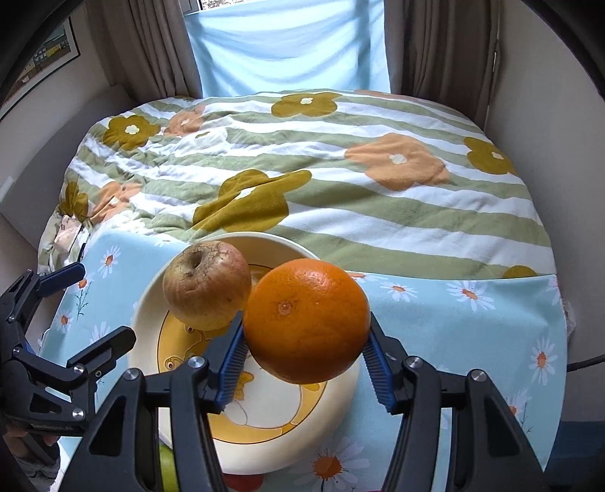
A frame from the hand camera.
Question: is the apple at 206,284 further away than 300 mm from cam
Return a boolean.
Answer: false

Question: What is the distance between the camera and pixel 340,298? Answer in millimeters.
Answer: 88 mm.

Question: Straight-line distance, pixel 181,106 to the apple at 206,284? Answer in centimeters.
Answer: Best guess: 133 cm.

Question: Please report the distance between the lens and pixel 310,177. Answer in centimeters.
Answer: Roughly 51 cm from the viewpoint.

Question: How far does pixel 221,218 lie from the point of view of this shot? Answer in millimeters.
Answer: Looks like 497 mm.

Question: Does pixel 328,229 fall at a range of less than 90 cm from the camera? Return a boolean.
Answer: true

